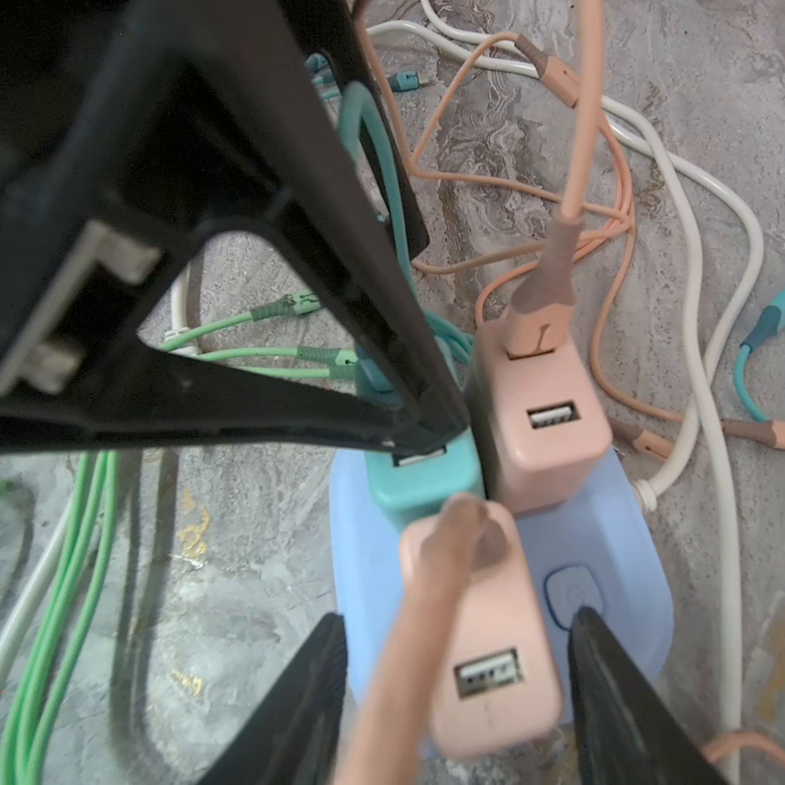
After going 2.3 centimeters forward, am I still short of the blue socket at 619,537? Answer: Yes.
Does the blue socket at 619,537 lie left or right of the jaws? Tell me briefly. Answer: Right, judging by the image.
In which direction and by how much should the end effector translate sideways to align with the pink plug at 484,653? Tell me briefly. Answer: Roughly 0.8 centimeters to the right.
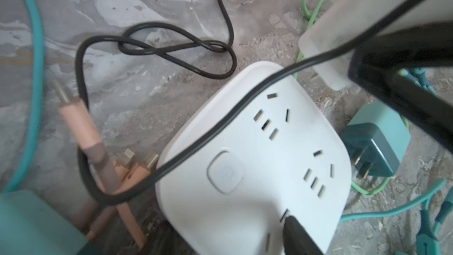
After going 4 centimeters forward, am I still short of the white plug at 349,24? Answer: No.
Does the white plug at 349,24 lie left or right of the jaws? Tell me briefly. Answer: Right, judging by the image.
